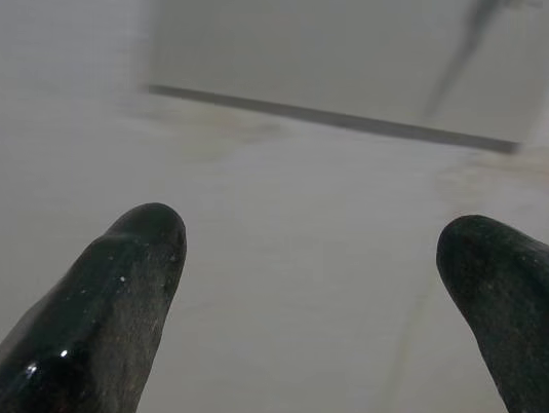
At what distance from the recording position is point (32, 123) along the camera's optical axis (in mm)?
312

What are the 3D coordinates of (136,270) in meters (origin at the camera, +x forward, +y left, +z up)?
(0.073, 0.023, -0.011)

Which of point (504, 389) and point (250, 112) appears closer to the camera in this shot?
point (504, 389)

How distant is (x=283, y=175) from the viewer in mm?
344

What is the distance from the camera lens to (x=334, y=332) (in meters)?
0.436

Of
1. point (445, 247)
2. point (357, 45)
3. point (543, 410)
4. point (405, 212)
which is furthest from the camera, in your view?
point (405, 212)

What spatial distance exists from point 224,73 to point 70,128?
0.406ft

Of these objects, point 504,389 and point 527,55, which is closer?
point 504,389

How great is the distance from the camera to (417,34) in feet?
0.959

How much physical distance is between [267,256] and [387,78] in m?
0.183

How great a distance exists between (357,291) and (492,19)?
259mm

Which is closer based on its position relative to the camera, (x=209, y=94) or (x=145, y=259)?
(x=145, y=259)

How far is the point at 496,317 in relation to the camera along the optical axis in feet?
0.262

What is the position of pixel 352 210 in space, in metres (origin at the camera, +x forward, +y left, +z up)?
(0.365, -0.069, -0.003)

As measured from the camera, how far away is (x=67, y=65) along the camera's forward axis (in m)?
0.292

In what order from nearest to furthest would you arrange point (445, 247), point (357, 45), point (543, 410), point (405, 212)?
point (543, 410)
point (445, 247)
point (357, 45)
point (405, 212)

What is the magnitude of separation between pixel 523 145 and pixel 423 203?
95 millimetres

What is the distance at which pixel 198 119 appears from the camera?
0.316m

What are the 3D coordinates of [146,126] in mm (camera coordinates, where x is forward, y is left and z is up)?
(317, 96, 60)

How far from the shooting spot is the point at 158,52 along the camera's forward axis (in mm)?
291

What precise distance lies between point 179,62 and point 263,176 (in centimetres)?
10.8

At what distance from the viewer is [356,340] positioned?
444 mm

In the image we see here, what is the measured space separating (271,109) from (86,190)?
163 millimetres
